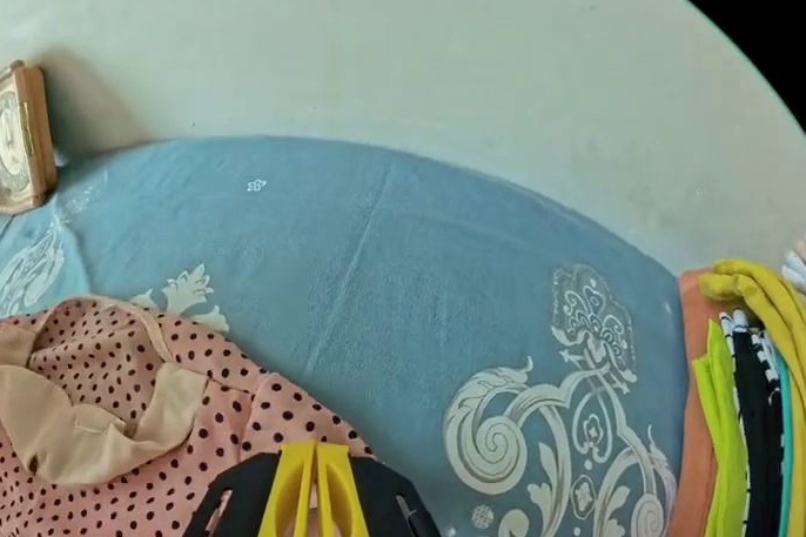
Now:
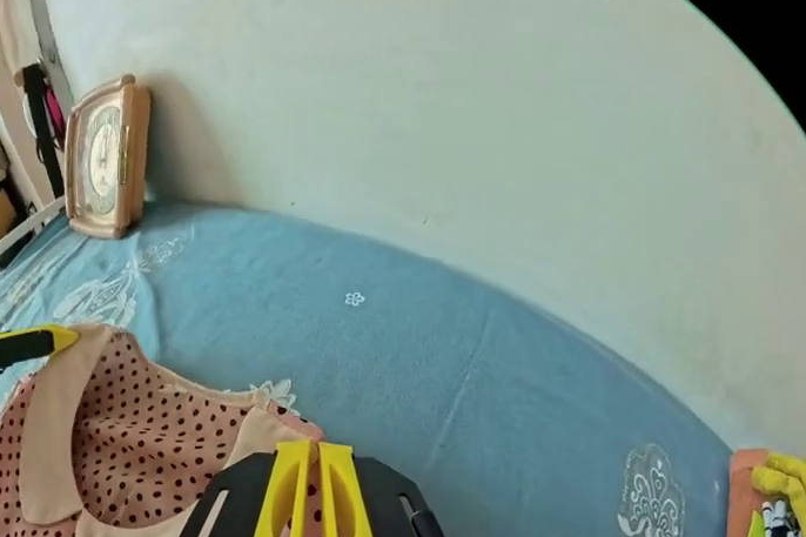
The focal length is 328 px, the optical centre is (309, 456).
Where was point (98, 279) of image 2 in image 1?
[27, 246]
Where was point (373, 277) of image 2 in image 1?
[272, 165]
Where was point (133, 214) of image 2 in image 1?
[48, 180]
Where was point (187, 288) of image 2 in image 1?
[105, 223]
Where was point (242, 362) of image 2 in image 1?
[160, 264]
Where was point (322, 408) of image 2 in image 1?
[234, 279]
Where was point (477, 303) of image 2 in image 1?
[377, 165]
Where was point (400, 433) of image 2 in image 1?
[307, 281]
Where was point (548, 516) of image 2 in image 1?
[469, 329]
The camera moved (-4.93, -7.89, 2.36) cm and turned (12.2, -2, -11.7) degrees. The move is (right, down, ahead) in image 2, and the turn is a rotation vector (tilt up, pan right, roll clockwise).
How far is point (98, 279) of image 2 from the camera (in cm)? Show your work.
Same point in image 1: (27, 246)
Lens distortion: too large to triangulate
Depth ≈ 53.0 cm
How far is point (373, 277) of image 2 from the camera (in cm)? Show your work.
Same point in image 1: (272, 165)
Lens distortion: too large to triangulate
Depth ≈ 40.6 cm
